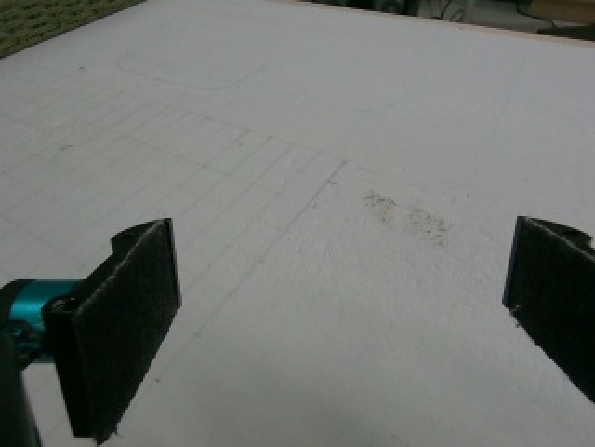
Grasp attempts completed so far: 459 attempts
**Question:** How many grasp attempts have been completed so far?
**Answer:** 459 attempts

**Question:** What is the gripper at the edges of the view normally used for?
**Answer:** Grasping and holding objects

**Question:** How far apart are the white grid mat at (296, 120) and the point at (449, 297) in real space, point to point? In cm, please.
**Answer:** ~17.3 cm.

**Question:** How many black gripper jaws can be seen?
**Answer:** There are two black gripper jaws.

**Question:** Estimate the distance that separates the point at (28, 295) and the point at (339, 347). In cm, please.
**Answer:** ~12.1 cm.

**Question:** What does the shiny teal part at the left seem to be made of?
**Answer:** It seems to be made of metal.

